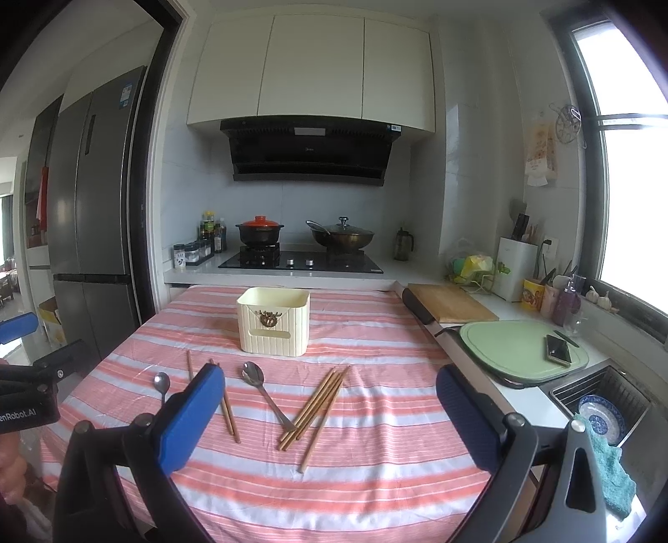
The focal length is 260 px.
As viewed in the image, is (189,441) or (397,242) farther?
(397,242)

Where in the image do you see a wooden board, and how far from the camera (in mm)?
(449, 303), 746 mm

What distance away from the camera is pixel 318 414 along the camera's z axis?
0.41m

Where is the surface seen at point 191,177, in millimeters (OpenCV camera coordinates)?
(-743, -600, 1149)

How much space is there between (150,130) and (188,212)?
1.708ft

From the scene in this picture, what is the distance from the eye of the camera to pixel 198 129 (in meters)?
1.06

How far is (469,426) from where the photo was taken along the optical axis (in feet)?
0.25

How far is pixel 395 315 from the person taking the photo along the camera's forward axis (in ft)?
2.71

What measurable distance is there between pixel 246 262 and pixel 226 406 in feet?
2.86

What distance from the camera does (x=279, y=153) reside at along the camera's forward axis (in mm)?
1230

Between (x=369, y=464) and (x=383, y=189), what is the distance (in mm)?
1476

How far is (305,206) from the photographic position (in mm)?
1481

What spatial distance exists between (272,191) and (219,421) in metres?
1.36

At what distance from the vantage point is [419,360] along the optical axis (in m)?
0.58

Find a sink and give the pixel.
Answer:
(601,413)

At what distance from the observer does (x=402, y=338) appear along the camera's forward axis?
0.68 metres

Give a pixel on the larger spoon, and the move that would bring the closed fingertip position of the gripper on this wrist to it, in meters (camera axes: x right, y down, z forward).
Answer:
(264,392), offset (-0.124, 0.160, 0.319)

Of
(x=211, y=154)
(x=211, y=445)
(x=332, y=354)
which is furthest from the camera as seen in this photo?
(x=211, y=154)

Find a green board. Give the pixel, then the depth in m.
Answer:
[522, 346], 0.490 m

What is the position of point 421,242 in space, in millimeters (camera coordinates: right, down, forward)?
(493, -249, 1306)
